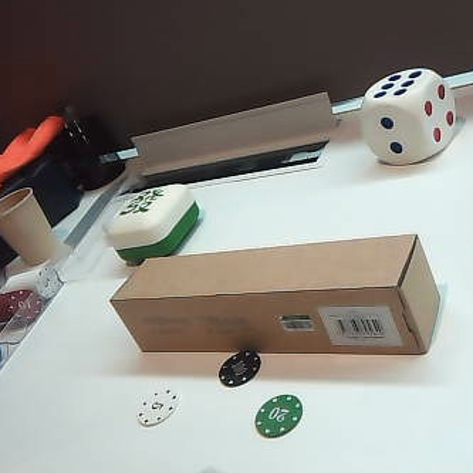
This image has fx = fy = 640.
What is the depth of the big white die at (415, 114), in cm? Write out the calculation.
True size ≈ 11.0 cm
Endpoints: (362, 132), (455, 101)
Apparent size = √((455 − 362)² + (132 − 101)²) = 98 px
Depth = focal length × true size ÷ apparent size = 640 × 11.0 ÷ 98 = 71.8 cm
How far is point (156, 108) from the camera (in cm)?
103.7
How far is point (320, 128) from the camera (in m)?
0.905
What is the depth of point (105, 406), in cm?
59.3
